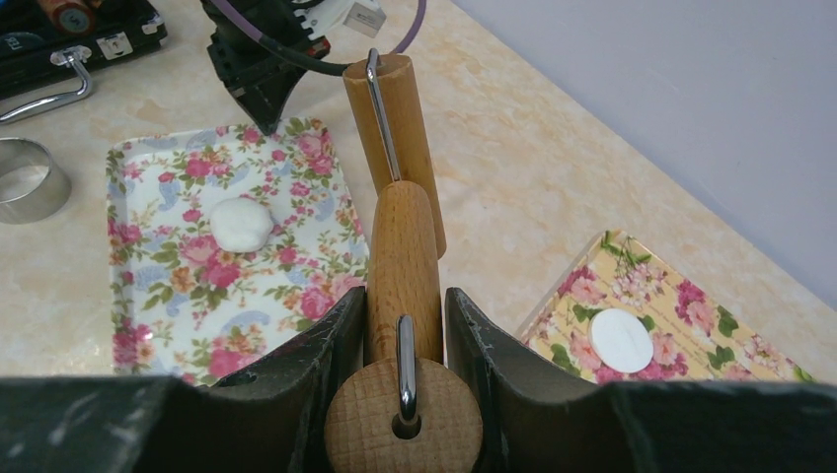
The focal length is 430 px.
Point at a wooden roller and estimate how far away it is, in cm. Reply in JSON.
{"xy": [396, 74], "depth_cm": 17.3}
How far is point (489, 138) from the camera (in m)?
0.53
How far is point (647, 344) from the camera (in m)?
0.41
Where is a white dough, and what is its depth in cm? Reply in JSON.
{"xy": [239, 216], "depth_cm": 38.7}
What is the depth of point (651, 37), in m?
0.49
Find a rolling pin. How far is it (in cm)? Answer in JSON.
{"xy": [402, 418], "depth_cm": 8.1}
